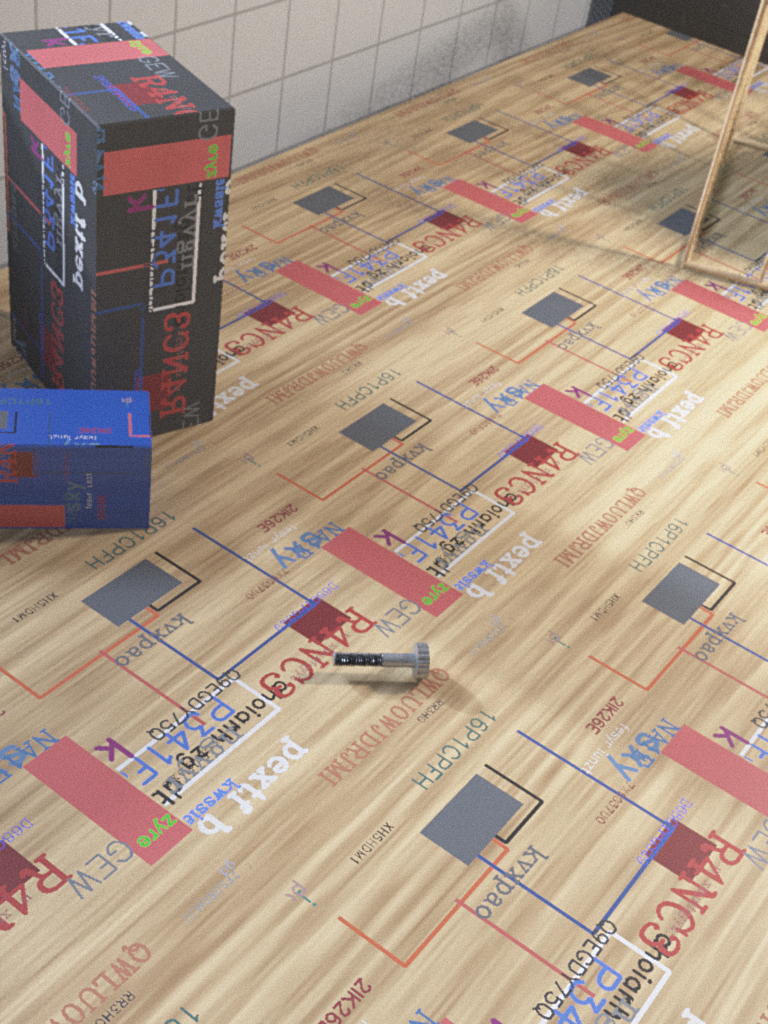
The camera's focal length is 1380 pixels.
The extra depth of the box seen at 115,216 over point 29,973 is 0.14 m.
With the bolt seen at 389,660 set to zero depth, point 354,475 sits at 0.11 m.
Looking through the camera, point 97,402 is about 0.59 m away.
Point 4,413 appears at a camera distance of 0.57 m.
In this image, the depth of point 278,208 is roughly 0.85 m.
